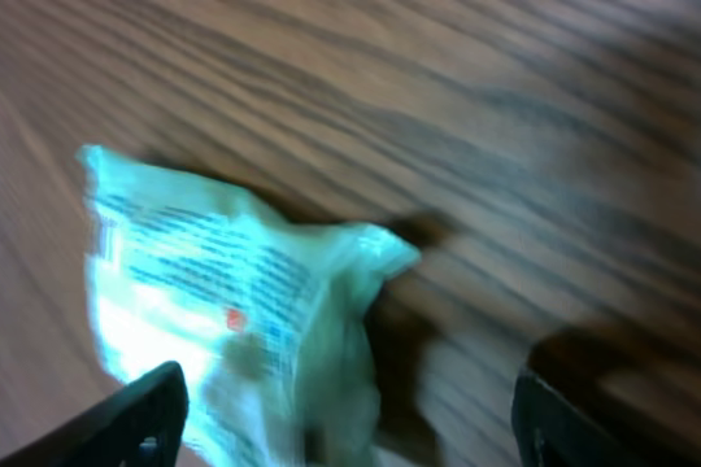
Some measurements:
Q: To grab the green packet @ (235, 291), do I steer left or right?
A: Left
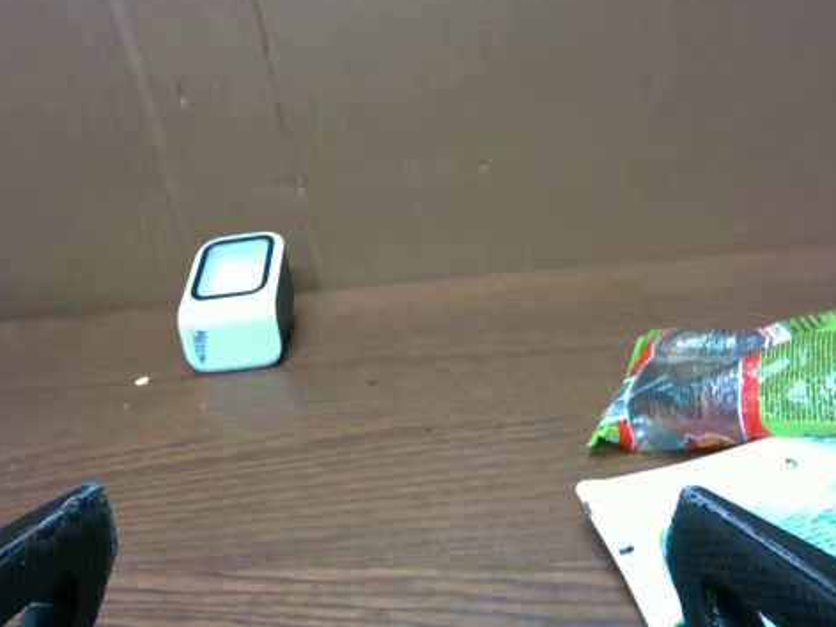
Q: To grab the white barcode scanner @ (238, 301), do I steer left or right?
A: Left
